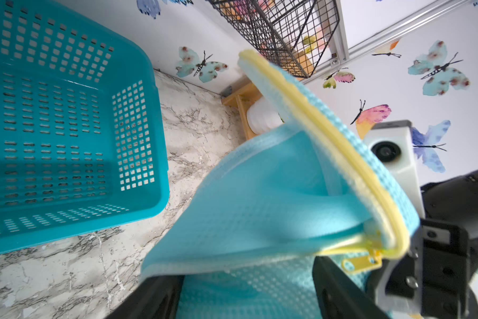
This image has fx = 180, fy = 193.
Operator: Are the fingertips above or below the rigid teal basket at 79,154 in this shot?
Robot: The fingertips appear below the rigid teal basket at 79,154 in the shot.
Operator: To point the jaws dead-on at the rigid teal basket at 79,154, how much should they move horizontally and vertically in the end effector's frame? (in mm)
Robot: Move 268mm left and 29mm down.
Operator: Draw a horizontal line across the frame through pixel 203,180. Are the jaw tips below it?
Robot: Yes.
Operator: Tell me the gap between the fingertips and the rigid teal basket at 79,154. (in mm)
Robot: My estimate: 335mm.
